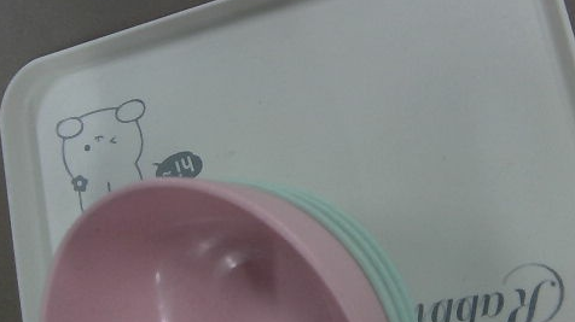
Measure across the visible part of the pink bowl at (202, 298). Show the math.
Real span ≈ 13.0 cm
Edges: (45, 296), (375, 296)
Apparent span = 375 - 45 = 330 px
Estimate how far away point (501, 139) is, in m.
0.255
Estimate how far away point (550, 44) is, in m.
0.253
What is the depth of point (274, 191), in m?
0.281
